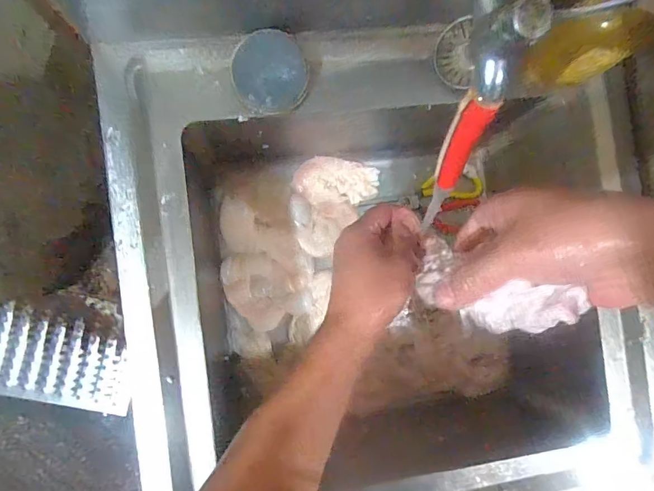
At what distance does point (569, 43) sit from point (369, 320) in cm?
35.8

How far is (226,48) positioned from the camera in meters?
0.464

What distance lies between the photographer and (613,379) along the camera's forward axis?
49.7cm

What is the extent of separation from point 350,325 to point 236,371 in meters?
0.330

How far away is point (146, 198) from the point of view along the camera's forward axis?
1.446ft

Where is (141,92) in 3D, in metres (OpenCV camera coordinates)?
(-0.192, -0.159, 0.445)

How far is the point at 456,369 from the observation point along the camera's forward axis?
65.7 centimetres

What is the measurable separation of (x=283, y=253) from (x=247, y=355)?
0.161m

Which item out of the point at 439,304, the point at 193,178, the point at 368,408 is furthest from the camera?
the point at 368,408

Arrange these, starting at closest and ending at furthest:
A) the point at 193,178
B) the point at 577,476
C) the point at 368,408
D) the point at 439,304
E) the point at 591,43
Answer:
the point at 439,304
the point at 591,43
the point at 577,476
the point at 193,178
the point at 368,408

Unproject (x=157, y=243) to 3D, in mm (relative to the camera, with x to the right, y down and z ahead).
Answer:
(-175, -2, 441)

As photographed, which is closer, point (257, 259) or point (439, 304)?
point (439, 304)

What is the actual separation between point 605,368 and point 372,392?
31.0 cm

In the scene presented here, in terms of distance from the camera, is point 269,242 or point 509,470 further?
point 269,242

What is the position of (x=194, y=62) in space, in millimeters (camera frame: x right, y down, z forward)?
(-139, -192, 451)

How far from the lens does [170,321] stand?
436 millimetres

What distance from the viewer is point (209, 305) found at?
607 mm

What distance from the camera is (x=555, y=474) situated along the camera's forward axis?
1.569ft

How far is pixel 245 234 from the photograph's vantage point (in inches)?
25.12

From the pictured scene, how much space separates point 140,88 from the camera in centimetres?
44.5

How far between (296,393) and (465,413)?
0.413m

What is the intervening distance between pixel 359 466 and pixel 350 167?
44.9 centimetres

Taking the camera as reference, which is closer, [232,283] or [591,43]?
[591,43]
